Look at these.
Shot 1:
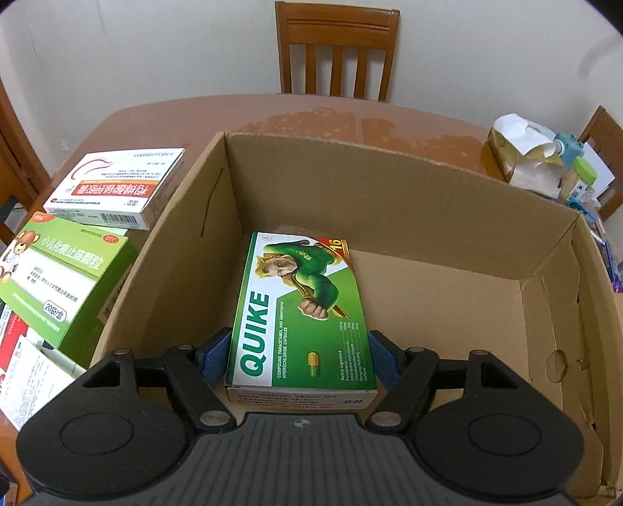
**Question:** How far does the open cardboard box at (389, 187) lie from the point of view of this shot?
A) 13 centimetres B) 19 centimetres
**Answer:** B

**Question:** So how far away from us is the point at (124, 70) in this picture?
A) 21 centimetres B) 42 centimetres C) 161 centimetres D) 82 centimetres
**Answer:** D

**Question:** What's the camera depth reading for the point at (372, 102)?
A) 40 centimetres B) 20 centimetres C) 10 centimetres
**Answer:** A

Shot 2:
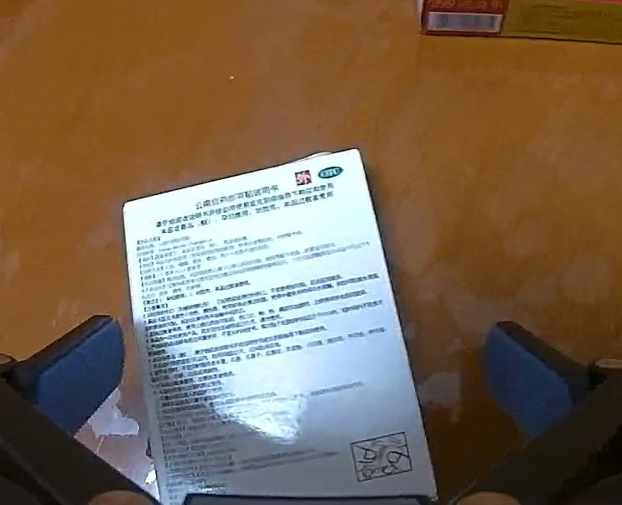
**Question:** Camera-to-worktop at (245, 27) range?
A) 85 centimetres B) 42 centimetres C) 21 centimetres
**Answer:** C

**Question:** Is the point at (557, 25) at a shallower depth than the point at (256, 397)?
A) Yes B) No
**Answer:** B

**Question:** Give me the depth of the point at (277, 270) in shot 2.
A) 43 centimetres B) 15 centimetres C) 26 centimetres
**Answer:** B

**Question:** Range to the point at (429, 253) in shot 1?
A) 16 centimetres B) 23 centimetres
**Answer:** B

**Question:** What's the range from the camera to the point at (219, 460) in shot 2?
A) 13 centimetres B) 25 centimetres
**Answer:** A

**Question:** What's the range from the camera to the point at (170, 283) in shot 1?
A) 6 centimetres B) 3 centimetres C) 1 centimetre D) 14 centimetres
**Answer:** D

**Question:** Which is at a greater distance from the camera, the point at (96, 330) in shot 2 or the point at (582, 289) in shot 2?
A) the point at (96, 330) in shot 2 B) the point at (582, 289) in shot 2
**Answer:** B

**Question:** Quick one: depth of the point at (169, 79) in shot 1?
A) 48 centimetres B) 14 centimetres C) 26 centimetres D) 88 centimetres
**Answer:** D

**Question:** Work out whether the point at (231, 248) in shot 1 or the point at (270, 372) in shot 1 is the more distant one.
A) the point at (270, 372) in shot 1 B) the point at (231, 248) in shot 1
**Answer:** B

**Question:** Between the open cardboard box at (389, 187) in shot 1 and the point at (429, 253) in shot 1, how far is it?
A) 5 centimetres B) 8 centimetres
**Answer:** B

